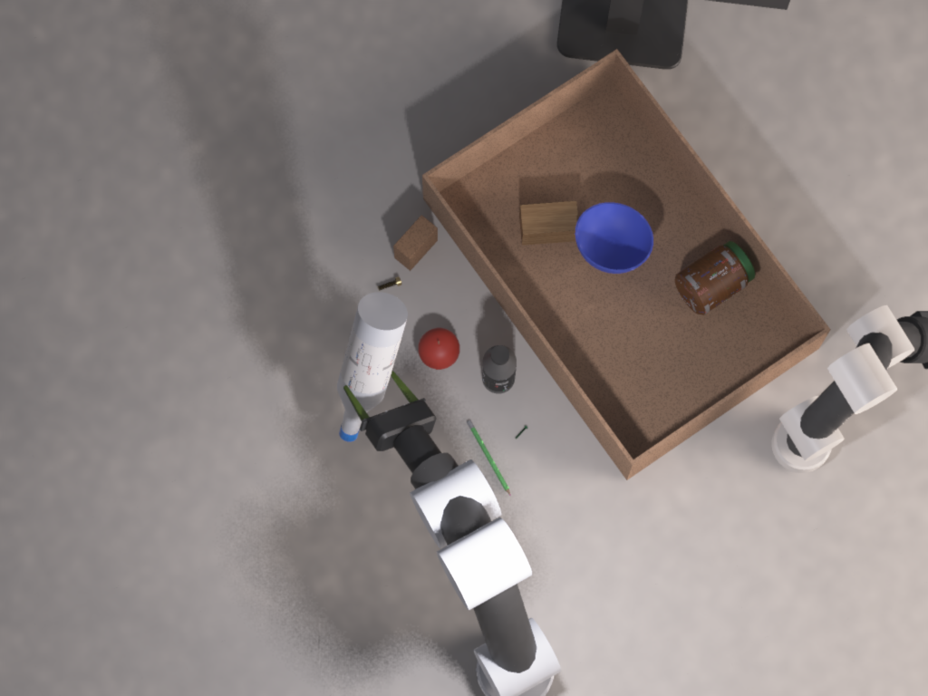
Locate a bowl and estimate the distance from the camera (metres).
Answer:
[613, 237], 3.671 metres

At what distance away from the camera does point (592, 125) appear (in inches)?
147.89

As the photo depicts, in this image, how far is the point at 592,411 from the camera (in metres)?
3.512

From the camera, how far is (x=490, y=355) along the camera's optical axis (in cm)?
351.5

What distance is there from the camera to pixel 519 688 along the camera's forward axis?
334.9 centimetres

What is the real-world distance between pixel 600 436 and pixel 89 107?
106.1 cm

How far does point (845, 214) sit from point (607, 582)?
0.764 meters

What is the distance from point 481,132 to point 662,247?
1.227 feet

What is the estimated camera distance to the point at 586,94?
12.345 ft

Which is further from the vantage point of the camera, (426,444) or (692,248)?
(692,248)

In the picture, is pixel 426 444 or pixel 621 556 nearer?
pixel 426 444

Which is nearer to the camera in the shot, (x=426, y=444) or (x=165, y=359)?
(x=426, y=444)

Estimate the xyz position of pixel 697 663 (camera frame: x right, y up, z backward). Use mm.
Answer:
(379, -513, -3514)

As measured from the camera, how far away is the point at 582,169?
12.255ft

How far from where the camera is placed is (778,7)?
367.6 centimetres

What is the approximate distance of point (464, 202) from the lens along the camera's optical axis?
3718 millimetres

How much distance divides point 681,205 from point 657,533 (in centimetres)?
57.3

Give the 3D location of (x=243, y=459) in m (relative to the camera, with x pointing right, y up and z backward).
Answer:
(-0.367, -0.185, -3.601)

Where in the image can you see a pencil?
(488, 457)
